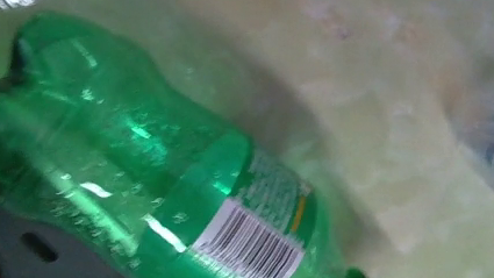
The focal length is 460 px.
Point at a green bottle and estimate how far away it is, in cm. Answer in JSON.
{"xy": [150, 212], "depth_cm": 12.6}
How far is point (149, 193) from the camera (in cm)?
12.7
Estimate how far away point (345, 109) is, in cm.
18.2
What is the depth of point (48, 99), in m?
0.122
